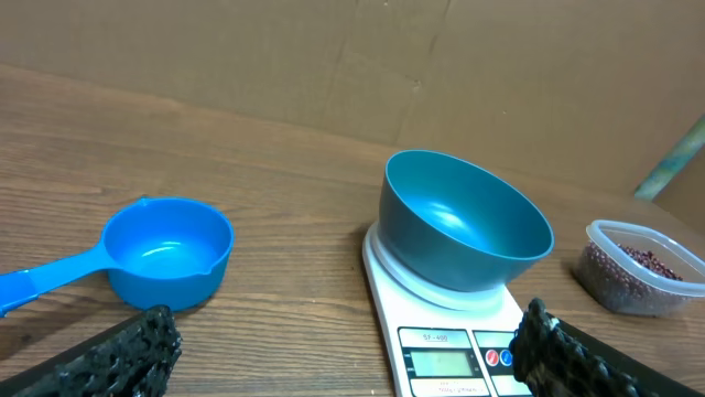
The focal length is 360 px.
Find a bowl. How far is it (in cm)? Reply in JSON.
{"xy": [466, 232], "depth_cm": 40.8}
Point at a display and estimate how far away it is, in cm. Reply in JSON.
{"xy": [436, 363], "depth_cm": 27.6}
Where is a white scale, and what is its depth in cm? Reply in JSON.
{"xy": [448, 335], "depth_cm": 29.8}
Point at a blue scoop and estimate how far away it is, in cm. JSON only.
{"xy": [162, 248], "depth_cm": 29.5}
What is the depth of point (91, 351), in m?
0.07
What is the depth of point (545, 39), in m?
0.62
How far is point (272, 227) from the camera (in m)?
0.37
